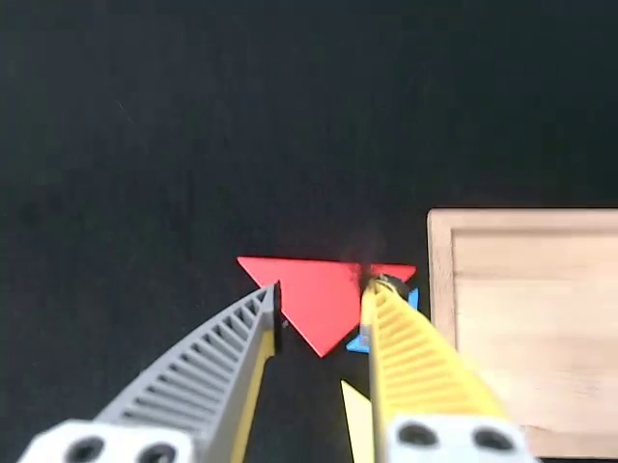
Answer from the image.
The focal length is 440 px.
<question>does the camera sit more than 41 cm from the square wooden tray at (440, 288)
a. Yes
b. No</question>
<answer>b</answer>
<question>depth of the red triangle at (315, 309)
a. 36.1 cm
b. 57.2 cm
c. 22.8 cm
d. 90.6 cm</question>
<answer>c</answer>
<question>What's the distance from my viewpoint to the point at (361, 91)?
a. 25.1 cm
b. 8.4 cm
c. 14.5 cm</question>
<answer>a</answer>
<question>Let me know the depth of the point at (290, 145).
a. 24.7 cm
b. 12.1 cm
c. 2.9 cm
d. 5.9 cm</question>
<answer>a</answer>
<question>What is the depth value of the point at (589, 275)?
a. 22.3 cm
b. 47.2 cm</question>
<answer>a</answer>
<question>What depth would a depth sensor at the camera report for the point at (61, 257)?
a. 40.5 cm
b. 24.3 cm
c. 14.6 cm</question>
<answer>b</answer>
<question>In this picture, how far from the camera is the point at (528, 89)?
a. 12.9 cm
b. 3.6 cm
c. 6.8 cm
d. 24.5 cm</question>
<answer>d</answer>
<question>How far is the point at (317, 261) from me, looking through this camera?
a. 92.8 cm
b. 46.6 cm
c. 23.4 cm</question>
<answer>c</answer>
